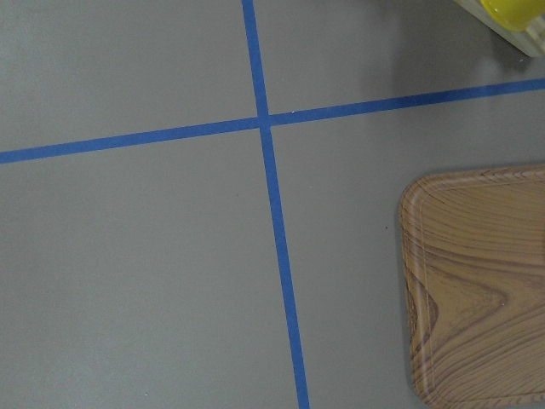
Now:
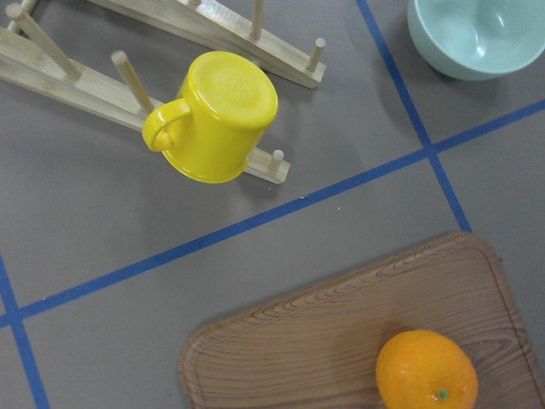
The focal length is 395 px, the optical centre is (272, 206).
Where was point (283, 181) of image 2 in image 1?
[542, 54]
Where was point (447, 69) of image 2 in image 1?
out of view
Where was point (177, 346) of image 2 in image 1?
[401, 186]
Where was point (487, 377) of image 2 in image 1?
out of view
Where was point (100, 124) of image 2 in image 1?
out of view
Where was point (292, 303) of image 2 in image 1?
[522, 173]
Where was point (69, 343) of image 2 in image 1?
[307, 158]
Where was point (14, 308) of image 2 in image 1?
[265, 113]
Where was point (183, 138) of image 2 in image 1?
out of view
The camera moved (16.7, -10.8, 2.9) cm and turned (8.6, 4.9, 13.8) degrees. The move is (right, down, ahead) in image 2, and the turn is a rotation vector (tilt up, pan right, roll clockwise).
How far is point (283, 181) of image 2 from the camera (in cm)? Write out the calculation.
In image 1: (542, 54)
Lens distortion: small
Without the rotation = (542, 54) rotated by (-8.6, -4.9, -13.8) degrees = (451, 74)
Shift in x = 451 − 283 = 168 px
Pixels from centre = 451 − 272 = 179 px
Depth = (focal length × move right − pixels from centre × move ahead) ÷ shift = (395 × 16.7 − 179 × 2.9) ÷ 168 = (6596.5 − 519.1) ÷ 168 = 6077.4 ÷ 168 = 36.2 cm
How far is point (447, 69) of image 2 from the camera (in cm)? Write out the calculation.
In image 1: out of view, so can't triangulate
Depth ≈ 36.8 cm
